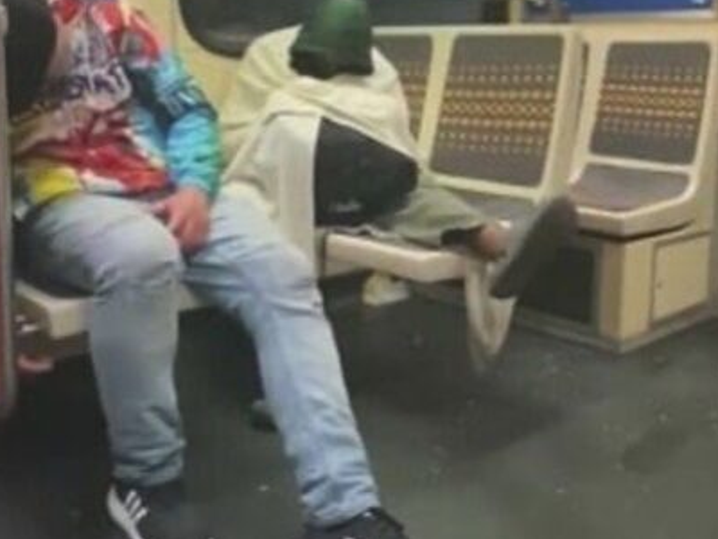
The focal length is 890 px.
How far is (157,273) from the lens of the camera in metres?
1.53

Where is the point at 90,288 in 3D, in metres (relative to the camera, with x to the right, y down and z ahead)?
(-0.44, 0.03, 1.56)

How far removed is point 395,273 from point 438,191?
315 millimetres

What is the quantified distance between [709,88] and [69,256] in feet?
6.70

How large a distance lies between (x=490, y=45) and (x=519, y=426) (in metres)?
1.12

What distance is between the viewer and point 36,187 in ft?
5.42

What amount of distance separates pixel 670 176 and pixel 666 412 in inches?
36.4

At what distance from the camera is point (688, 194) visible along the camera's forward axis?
2667 mm

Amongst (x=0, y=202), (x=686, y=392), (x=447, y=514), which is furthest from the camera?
(x=686, y=392)

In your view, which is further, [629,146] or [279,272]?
[629,146]

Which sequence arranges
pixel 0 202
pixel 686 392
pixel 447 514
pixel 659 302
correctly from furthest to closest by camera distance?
pixel 659 302 > pixel 686 392 > pixel 447 514 > pixel 0 202

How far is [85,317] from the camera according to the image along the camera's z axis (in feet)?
5.13

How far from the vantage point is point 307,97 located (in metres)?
2.06

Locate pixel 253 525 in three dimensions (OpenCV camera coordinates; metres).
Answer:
(-0.18, 0.46, 1.70)

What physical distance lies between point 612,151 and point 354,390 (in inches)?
50.3

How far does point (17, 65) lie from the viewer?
156cm

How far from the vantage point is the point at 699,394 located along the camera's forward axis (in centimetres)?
227

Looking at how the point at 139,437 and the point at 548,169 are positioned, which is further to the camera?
the point at 548,169

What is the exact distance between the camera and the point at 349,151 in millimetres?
2017

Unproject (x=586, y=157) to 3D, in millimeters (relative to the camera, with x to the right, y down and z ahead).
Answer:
(790, -389, 3016)

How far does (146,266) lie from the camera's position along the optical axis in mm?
1518

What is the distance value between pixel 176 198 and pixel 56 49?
13.2 inches

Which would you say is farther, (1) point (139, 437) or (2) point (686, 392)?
(2) point (686, 392)
